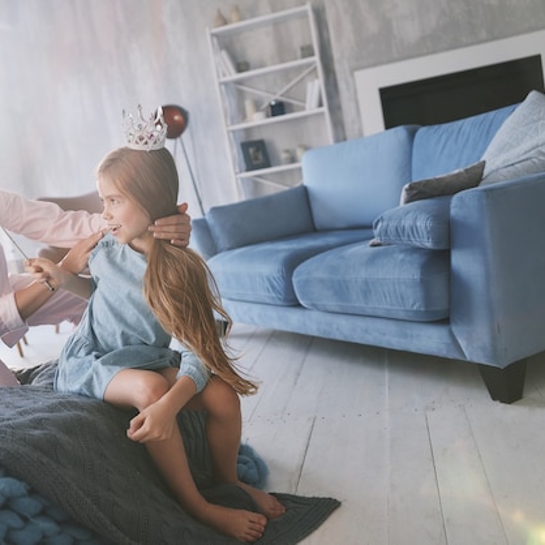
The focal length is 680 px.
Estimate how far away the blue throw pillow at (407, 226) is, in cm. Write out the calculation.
Edges: (373, 223), (449, 223)
True size ≈ 22.7 cm
Apparent size = 449 - 373 = 76 px
Depth = focal length · true size / apparent size = 680 · 22.7 / 76 = 203.1 cm
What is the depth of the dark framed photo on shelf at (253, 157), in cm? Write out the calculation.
Edges: (251, 140), (258, 169)
True size ≈ 22.5 cm
Apparent size = √((258 - 251)² + (169 - 140)²) = 30 px
Depth = focal length · true size / apparent size = 680 · 22.5 / 30 = 510.0 cm
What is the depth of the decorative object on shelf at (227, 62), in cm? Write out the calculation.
Edges: (220, 49), (231, 75)
True size ≈ 20.3 cm
Apparent size = √((231 - 220)² + (75 - 49)²) = 28 px
Depth = focal length · true size / apparent size = 680 · 20.3 / 28 = 493.0 cm
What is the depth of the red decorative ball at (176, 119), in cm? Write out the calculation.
Edges: (175, 104), (175, 139)
True size ≈ 25.9 cm
Apparent size = 139 - 104 = 35 px
Depth = focal length · true size / apparent size = 680 · 25.9 / 35 = 503.2 cm
